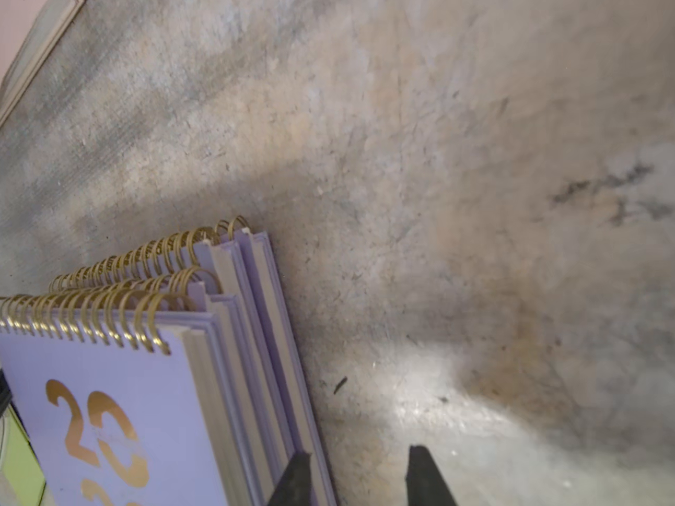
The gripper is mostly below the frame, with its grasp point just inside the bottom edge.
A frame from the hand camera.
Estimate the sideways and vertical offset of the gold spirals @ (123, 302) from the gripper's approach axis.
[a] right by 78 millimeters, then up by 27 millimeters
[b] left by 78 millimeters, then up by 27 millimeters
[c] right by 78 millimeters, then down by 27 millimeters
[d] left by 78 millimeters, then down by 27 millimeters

[b] left by 78 millimeters, then up by 27 millimeters

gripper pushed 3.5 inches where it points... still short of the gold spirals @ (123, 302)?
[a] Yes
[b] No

[b] No

